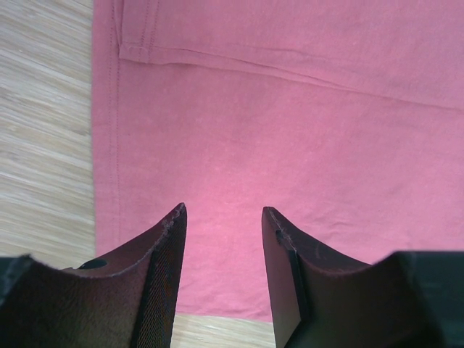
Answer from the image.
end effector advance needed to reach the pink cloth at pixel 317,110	0.103 meters
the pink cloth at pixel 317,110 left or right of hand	Right
